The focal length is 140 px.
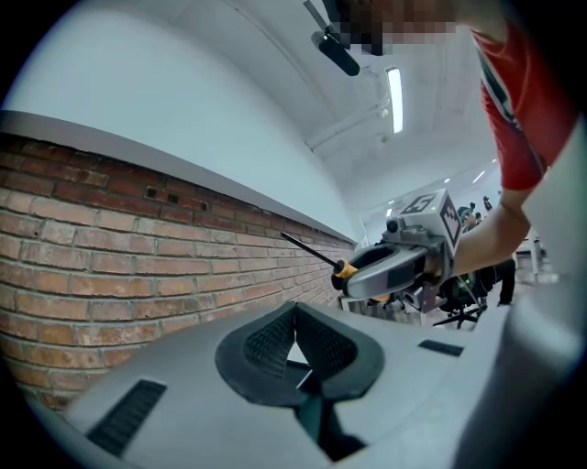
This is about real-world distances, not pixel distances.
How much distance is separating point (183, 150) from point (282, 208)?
0.53m

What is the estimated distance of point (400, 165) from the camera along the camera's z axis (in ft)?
8.39

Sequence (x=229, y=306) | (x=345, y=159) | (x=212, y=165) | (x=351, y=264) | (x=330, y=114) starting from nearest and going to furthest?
(x=351, y=264), (x=212, y=165), (x=229, y=306), (x=330, y=114), (x=345, y=159)

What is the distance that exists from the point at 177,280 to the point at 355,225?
3379mm

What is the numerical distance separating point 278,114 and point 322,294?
1.96 metres

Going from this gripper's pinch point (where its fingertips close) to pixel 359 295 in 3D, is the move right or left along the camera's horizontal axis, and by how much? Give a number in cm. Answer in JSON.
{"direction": "right", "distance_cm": 5.8}

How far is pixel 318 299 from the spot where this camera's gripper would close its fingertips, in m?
1.01

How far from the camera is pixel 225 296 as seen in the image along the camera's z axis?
44.1cm

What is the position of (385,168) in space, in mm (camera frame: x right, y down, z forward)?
(2144, -1556, 2722)

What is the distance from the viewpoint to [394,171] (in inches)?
104.01

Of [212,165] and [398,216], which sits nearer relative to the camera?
[398,216]

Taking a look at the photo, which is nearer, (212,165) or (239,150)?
(212,165)

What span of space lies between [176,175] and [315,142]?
202.5cm

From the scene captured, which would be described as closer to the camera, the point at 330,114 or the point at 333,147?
the point at 330,114

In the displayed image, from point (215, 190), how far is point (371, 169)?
349.0 centimetres

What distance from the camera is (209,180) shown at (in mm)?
435

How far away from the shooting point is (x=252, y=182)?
0.56 meters

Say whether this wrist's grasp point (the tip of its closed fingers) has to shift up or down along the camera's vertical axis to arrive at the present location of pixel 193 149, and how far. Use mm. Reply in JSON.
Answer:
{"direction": "up", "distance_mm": 327}

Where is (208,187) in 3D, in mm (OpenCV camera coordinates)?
(-326, -180, 467)

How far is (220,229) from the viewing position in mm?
516

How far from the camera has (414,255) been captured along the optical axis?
4.61 inches

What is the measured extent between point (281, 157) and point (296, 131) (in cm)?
122.2

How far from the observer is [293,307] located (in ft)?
0.33

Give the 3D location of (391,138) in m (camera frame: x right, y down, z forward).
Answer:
(1.909, -1.886, 2.074)

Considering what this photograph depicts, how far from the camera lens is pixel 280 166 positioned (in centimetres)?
84.2

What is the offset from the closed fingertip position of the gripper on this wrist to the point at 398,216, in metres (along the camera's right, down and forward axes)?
(0.146, -0.080, 0.066)

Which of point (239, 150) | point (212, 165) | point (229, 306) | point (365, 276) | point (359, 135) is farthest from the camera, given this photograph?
point (359, 135)
